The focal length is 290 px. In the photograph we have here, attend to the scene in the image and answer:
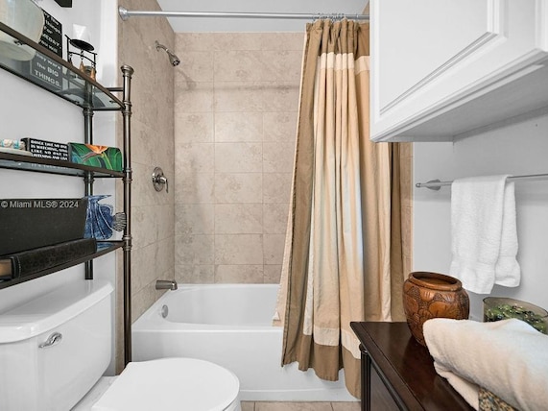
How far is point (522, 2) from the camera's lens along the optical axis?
1.35ft

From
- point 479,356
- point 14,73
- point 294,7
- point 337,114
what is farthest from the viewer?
point 294,7

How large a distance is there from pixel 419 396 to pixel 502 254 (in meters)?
0.43

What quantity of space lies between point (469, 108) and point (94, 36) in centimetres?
158

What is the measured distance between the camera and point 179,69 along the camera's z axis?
221 cm

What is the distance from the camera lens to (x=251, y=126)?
225 centimetres

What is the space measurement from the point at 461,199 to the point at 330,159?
702 millimetres

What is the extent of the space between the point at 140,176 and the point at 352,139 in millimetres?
1175

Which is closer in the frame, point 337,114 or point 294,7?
point 337,114

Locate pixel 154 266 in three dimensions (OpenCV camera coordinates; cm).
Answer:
(-77, 40, 184)

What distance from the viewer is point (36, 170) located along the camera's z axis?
99cm

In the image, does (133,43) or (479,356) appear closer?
(479,356)

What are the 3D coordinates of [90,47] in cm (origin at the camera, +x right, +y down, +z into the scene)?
(-71, -61, 109)

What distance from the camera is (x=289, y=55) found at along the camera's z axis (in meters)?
2.26

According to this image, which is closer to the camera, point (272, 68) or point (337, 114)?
point (337, 114)

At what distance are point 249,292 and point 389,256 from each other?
3.78 feet

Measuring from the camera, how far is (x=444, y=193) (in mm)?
1153

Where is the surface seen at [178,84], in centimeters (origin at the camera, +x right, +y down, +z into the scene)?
(-74, -94, 222)

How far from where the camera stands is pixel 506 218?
29.2 inches

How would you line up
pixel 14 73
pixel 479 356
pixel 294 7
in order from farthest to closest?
pixel 294 7, pixel 14 73, pixel 479 356

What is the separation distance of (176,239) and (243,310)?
76 centimetres

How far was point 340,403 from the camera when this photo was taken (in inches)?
62.4

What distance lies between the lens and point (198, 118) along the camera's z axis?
7.33 ft
